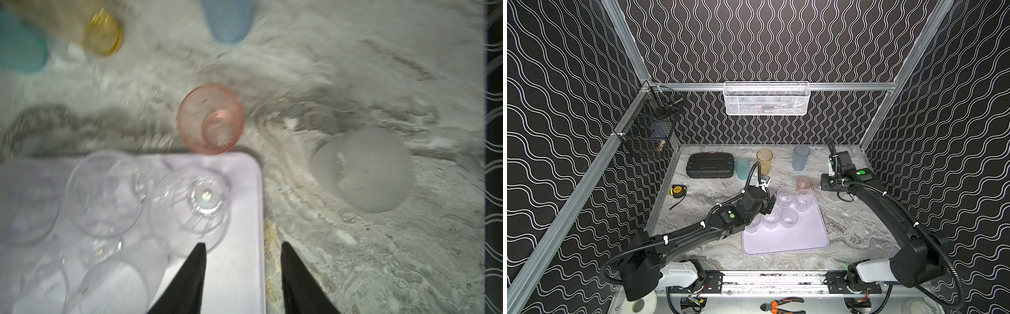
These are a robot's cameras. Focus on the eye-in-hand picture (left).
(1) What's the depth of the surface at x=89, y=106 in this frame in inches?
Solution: 10.8 inches
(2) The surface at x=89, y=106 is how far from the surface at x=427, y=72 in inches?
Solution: 20.8 inches
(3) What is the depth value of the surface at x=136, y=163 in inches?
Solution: 10.5 inches
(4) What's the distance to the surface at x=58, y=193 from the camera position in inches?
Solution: 10.4 inches
